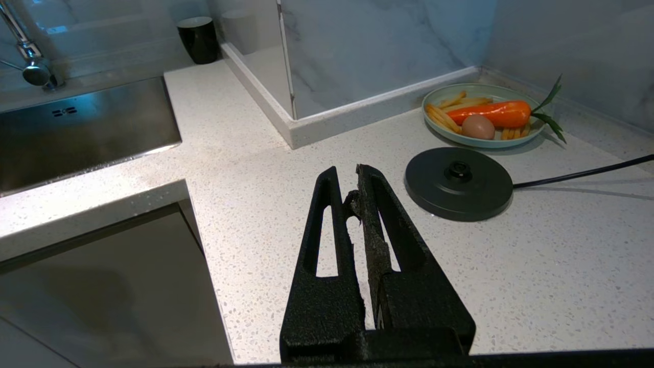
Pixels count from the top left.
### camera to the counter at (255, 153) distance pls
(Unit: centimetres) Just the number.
53.7

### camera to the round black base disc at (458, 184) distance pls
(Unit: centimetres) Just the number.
42.0

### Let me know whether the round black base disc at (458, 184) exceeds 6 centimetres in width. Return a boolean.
True

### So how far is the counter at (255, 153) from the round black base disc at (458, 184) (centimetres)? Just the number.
31.3

